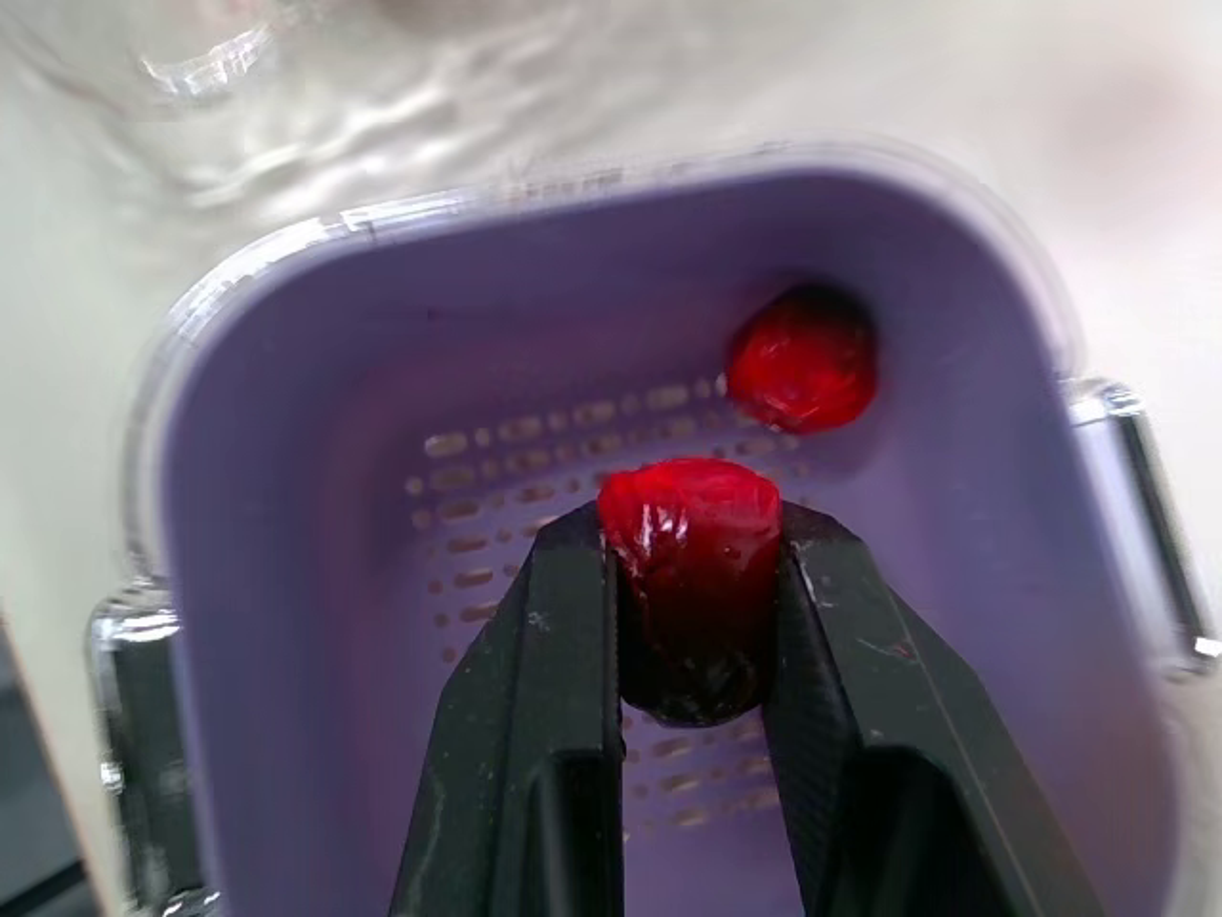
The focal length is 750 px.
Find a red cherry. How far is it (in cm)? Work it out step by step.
Location: (804, 362)
Edges: (730, 360), (875, 360)
Span in the image = 875 − 730 = 145 px
Physical span ≈ 2.9 cm
Distance from the camera = focal length × physical span / span in the image = 750 × 2.9 / 145 = 15.0 cm
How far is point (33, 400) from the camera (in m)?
0.186
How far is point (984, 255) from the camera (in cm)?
11.5
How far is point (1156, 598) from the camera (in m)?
0.113
